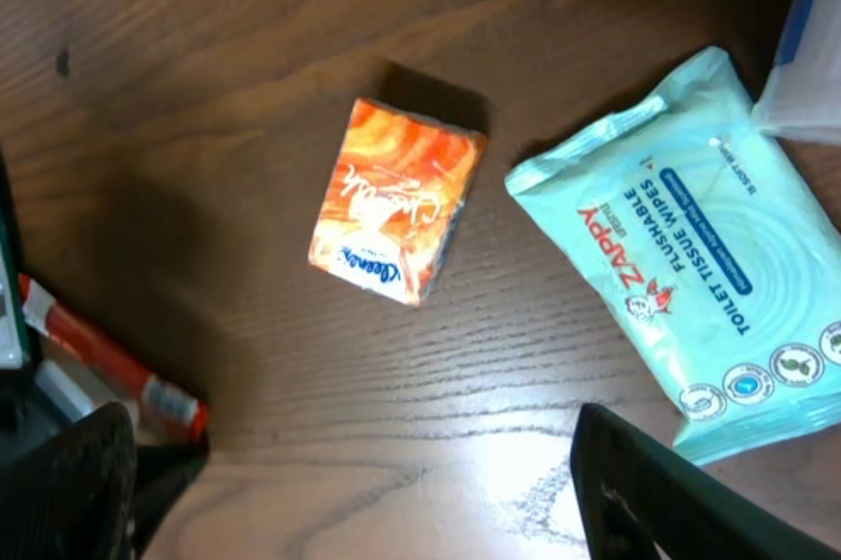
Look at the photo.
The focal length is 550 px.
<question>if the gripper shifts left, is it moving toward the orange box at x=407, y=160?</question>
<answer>No</answer>
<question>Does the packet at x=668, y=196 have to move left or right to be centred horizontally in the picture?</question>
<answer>Left</answer>
